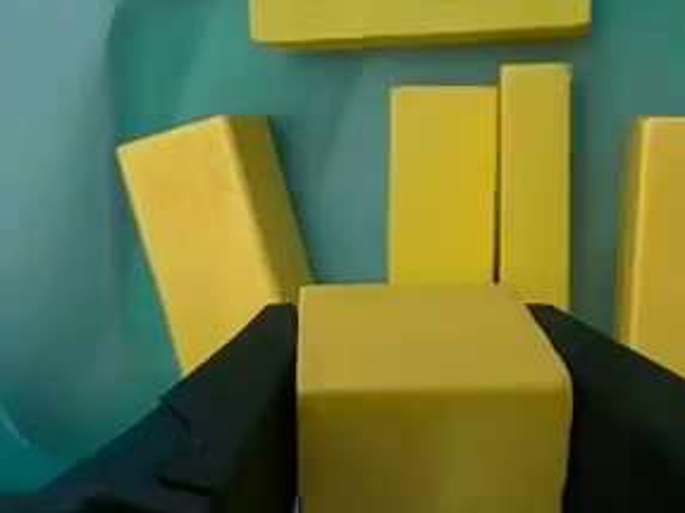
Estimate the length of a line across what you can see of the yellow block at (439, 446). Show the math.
True span ≈ 2.8 cm
Edge pixels: (299, 446), (566, 446)
Apparent span = 566 − 299 = 267 px
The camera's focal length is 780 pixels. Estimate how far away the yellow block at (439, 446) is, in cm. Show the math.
Depth = focal length × true span / apparent span = 780 × 2.8 / 267 = 8.2 cm
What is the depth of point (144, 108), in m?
0.209
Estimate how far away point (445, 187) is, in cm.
17.6
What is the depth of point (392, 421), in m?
0.081
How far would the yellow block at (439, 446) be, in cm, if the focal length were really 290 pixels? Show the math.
Depth = focal length × true span / apparent span = 290 × 2.8 / 267 = 3.0 cm
